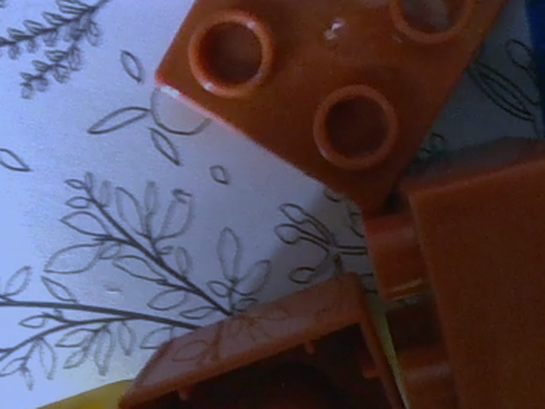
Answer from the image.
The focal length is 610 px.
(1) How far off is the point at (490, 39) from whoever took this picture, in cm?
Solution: around 8.6 centimetres
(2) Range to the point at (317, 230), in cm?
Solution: around 9.2 centimetres
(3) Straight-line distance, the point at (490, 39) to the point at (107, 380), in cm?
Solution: around 7.9 centimetres
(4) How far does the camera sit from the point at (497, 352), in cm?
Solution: around 6.0 centimetres
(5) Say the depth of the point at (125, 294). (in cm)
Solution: around 9.6 centimetres
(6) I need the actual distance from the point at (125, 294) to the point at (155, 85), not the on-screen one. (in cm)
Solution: around 3.2 centimetres
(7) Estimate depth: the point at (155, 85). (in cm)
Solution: around 9.1 centimetres
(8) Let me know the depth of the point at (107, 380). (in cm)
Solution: around 9.8 centimetres
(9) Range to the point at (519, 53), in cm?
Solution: around 8.6 centimetres
